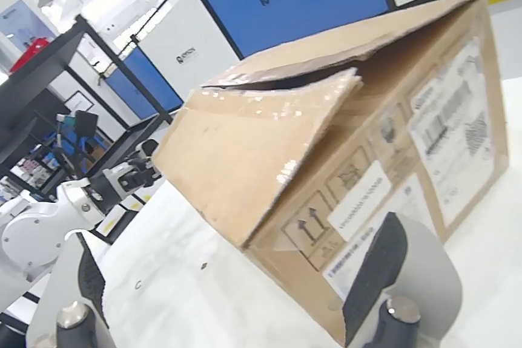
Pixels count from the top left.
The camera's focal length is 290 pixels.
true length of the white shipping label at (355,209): 2.1 inches.
